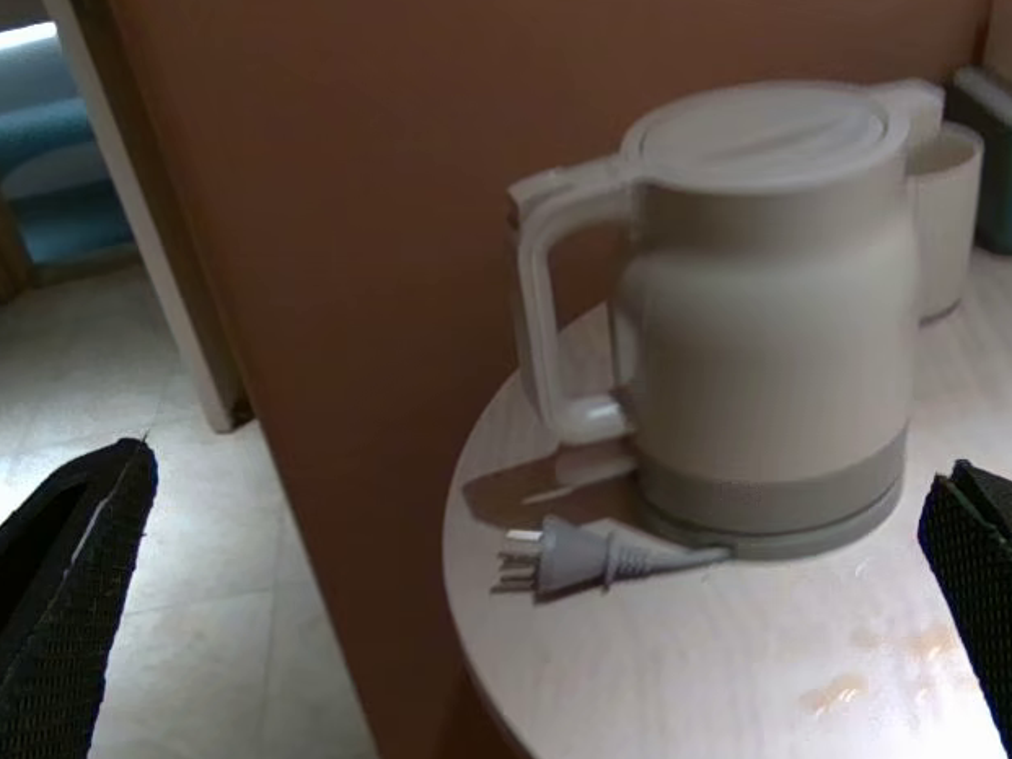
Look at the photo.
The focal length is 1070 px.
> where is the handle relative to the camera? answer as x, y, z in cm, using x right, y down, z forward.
(4.9, -14.2, 44.5)
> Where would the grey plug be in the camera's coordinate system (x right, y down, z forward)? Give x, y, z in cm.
(5.0, 1.0, 51.4)
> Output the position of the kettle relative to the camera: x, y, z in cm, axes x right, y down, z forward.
(11.7, -14.3, 42.7)
